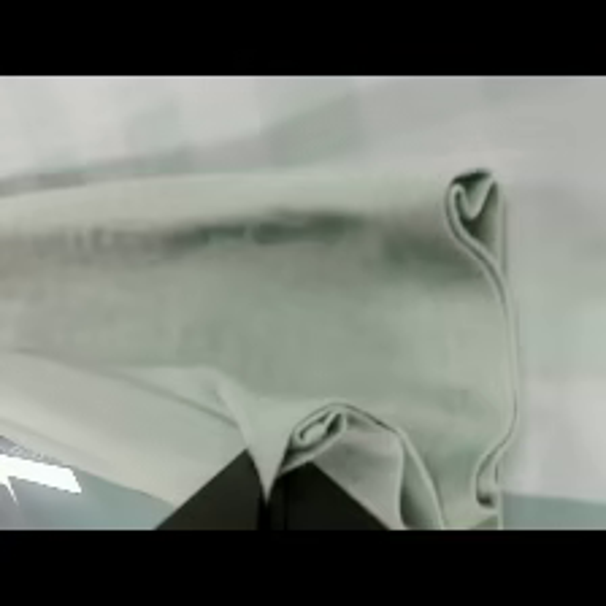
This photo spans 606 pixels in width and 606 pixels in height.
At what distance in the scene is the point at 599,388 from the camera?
0.196 m

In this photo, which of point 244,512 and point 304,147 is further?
point 304,147

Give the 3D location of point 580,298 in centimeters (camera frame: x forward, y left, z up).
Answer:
(19.0, -9.7, 1.2)

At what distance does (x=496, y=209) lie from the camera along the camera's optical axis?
194 mm

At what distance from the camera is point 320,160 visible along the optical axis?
22.3 cm

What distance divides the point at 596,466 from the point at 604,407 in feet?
0.072

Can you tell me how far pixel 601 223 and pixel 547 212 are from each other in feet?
0.049

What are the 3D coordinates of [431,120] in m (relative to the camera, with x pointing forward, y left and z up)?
(0.196, -0.053, 0.068)

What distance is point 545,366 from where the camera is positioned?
203 mm

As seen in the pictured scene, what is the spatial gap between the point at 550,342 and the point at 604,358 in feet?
0.052

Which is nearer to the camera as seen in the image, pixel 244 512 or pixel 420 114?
pixel 244 512

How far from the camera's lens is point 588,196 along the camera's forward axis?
17.8 centimetres

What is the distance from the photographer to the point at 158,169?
0.887 feet

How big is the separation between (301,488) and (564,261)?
0.352 feet

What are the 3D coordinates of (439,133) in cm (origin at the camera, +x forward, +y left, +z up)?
(19.6, -5.6, 6.4)

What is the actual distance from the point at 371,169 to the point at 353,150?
0.034ft

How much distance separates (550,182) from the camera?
182 millimetres

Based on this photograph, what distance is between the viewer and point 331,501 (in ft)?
0.477

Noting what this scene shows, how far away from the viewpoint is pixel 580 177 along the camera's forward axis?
6.98 inches
